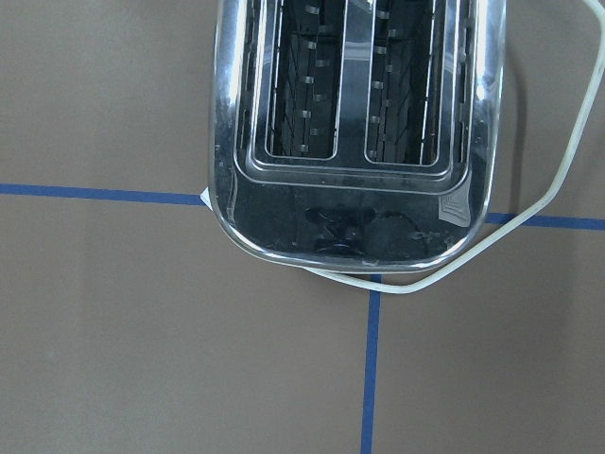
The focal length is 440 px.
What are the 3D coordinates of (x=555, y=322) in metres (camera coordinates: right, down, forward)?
(0.227, 0.084, 0.393)

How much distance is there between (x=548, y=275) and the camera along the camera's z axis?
15.55 inches

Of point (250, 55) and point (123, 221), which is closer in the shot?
point (250, 55)

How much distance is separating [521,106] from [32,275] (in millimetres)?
488

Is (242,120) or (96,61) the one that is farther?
(96,61)

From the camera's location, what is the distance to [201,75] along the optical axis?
1.383 feet

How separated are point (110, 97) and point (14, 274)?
195 mm

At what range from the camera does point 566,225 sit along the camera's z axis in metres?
0.396

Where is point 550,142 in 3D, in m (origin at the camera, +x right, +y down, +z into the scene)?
(0.227, -0.079, 0.400)

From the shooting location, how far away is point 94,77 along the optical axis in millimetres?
428

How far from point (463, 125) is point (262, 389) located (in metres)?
0.295

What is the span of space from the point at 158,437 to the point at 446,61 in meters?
0.395

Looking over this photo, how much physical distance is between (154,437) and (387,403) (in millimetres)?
218

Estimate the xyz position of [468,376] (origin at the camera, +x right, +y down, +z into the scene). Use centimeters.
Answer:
(14.9, 13.3, 39.5)

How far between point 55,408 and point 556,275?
48.2 cm

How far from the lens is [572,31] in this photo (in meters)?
0.403

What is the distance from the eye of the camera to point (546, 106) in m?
0.402

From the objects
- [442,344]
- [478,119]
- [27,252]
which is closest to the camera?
[478,119]

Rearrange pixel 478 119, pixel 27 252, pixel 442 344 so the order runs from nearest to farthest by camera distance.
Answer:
1. pixel 478 119
2. pixel 442 344
3. pixel 27 252

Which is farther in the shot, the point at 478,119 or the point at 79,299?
the point at 79,299

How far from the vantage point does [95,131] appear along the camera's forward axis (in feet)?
1.396

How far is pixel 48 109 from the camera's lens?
429 mm

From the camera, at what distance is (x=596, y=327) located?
391mm
